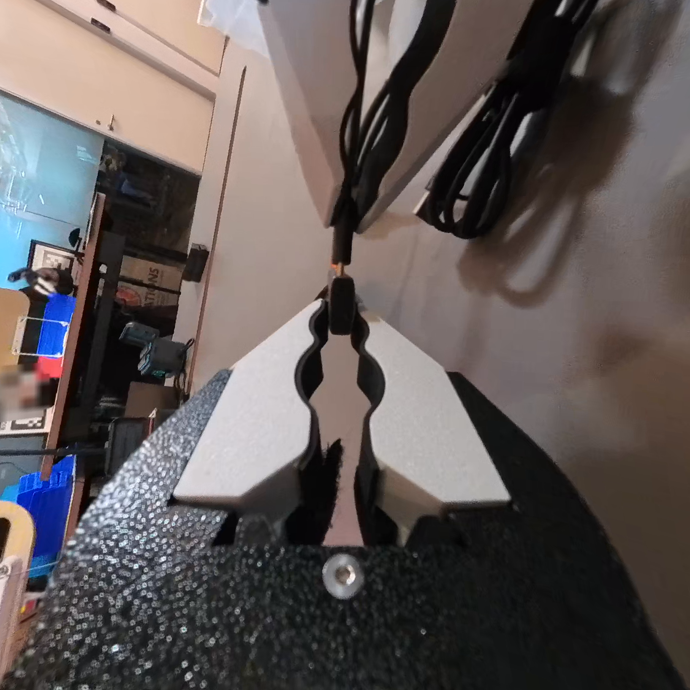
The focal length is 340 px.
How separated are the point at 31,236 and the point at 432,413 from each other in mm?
4122

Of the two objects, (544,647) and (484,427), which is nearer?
(544,647)

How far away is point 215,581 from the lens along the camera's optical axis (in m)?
0.05

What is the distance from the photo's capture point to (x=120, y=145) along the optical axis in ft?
11.04

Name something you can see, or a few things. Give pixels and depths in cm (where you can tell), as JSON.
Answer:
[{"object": "pale tabletop", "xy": [592, 329], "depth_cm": 12.6}, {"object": "hub", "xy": [342, 307], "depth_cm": 12.0}, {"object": "glass wall", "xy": [13, 180]}]

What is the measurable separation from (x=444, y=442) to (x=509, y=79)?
155 millimetres

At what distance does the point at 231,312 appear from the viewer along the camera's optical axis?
424 millimetres

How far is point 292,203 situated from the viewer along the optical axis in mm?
335

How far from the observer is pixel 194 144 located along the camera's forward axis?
3.77 m

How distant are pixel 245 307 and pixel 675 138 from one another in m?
0.36

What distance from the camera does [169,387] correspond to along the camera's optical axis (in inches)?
22.90

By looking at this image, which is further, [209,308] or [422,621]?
[209,308]

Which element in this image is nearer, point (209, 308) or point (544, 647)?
point (544, 647)

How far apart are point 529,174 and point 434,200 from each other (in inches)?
1.65

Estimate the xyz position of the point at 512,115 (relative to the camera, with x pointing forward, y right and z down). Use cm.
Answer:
(14.5, 7.1, -9.8)

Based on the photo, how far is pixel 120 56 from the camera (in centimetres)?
332.0

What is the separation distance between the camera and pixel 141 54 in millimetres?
3382

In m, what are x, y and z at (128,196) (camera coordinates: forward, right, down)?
(3.418, -2.217, -1.516)
